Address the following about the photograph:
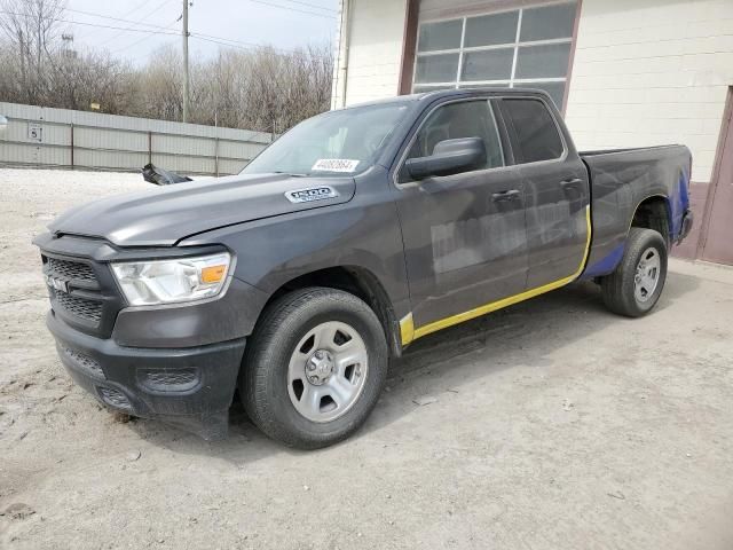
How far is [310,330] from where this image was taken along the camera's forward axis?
114 inches

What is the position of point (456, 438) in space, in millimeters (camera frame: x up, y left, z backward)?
(-916, -505, -3178)

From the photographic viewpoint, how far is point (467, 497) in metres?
2.64

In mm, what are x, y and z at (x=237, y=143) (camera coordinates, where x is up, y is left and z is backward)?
(7013, 6890, -30266)

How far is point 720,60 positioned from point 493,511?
25.6 feet

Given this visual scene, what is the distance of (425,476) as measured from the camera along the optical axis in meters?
2.80

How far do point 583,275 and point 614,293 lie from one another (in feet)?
2.33

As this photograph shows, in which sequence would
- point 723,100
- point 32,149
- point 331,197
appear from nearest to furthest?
1. point 331,197
2. point 723,100
3. point 32,149

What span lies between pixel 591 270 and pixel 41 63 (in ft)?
131

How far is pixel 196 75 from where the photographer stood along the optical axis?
42750 mm

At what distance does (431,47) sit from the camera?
12.1 metres

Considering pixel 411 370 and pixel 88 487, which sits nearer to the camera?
pixel 88 487

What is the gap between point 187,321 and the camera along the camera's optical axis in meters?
2.56

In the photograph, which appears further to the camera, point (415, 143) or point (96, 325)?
point (415, 143)

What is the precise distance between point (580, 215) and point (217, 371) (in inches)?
122

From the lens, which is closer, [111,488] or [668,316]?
[111,488]

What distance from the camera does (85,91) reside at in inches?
1404

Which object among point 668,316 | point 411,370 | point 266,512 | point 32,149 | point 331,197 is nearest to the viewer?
point 266,512

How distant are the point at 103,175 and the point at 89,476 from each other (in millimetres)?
22679

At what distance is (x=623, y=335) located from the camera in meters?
4.91

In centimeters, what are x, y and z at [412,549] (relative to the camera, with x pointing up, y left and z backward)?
(-112, -19, -230)

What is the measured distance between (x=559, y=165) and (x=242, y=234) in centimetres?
271

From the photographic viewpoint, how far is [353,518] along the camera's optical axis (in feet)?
8.19
